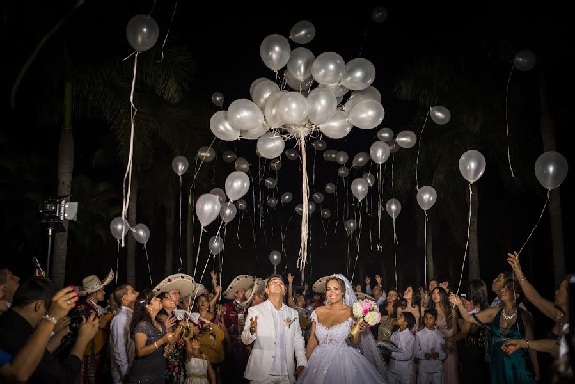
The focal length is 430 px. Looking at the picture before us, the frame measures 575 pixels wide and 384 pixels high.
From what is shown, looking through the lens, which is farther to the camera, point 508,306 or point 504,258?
point 504,258

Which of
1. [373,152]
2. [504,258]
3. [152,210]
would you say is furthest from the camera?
[504,258]

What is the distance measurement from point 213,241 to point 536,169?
907 cm

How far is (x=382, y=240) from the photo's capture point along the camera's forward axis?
91.4 feet

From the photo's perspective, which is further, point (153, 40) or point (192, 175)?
point (192, 175)

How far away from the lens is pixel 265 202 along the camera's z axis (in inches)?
923

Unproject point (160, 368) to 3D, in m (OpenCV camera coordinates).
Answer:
(-1.53, 2.13, 5.16)

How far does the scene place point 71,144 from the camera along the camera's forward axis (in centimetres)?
841

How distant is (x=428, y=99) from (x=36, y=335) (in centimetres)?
1186

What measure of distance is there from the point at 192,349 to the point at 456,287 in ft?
87.9

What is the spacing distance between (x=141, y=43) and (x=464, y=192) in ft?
37.1

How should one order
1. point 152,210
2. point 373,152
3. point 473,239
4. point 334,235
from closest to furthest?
point 373,152 → point 473,239 → point 152,210 → point 334,235

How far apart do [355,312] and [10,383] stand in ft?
12.4

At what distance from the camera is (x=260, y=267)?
3341 centimetres

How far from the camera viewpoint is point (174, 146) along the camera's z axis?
41.0 feet

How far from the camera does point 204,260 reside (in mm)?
27125

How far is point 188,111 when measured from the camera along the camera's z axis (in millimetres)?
12836

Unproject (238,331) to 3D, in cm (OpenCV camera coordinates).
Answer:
(-108, 307, 938)

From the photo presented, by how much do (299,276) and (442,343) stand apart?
33551 millimetres

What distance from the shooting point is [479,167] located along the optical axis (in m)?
7.09

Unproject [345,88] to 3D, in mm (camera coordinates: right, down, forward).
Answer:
(967, -1736, 7184)

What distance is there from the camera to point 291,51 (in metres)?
6.92

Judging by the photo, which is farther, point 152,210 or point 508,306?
point 152,210
